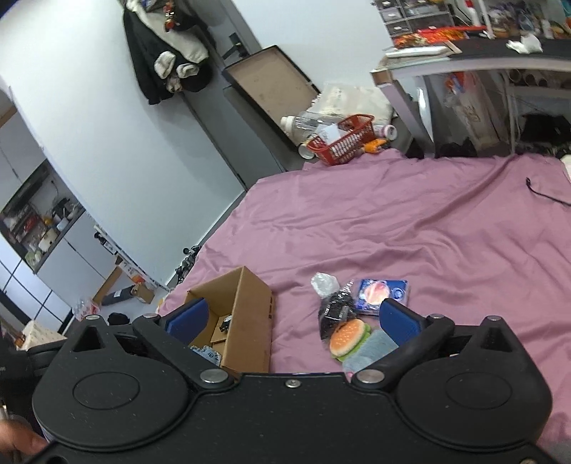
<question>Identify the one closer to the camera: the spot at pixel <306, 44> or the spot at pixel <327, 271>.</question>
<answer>the spot at pixel <327, 271></answer>
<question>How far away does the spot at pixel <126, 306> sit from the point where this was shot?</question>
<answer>173.4 centimeters</answer>
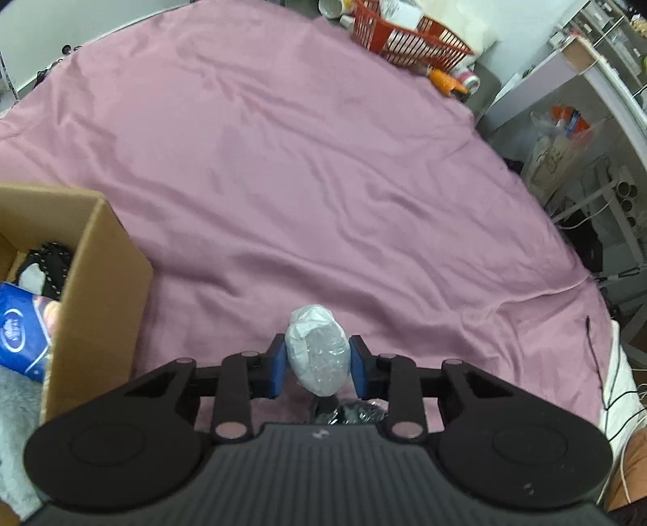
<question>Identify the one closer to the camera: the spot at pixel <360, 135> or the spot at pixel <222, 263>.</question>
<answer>the spot at pixel <222, 263></answer>
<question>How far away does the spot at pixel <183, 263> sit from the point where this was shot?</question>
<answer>18.5 centimeters</answer>
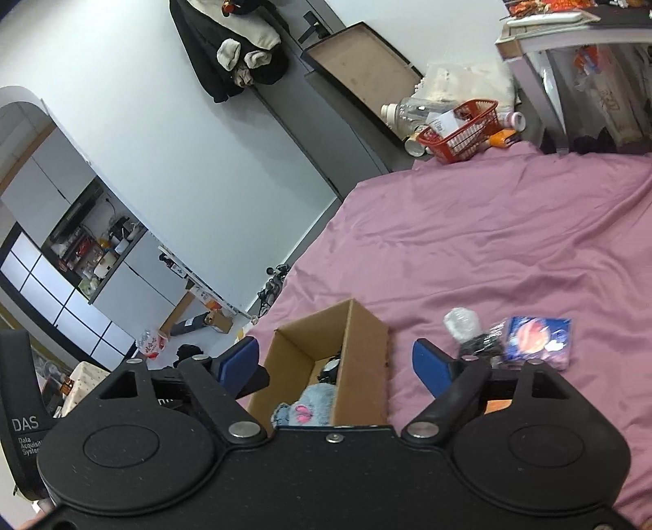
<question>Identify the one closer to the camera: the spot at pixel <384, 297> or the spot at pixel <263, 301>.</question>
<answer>the spot at pixel <384, 297></answer>
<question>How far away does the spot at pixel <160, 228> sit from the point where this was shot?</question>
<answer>131.5 centimeters</answer>
